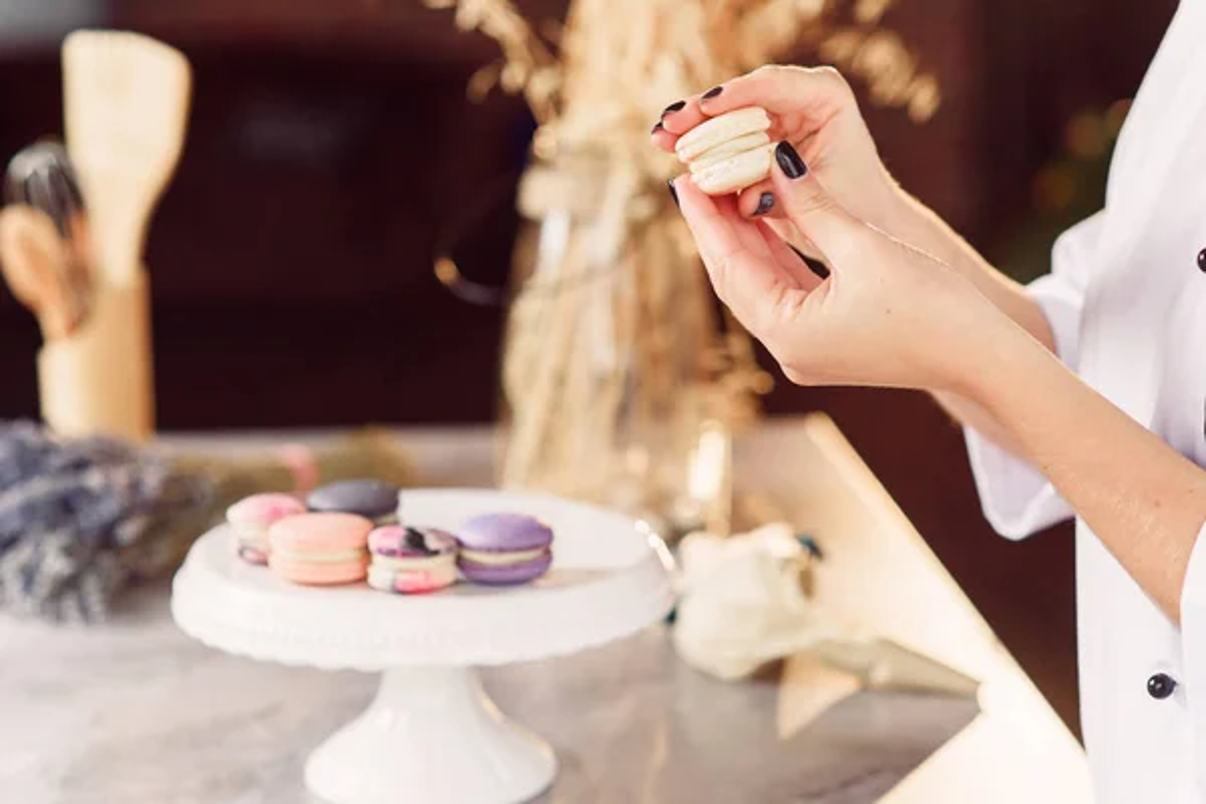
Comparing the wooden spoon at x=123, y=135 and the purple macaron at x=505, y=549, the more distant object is the wooden spoon.
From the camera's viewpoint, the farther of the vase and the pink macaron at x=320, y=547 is the vase.
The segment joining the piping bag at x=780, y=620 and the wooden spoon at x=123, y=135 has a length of 2 feet.
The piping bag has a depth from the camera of 4 feet.
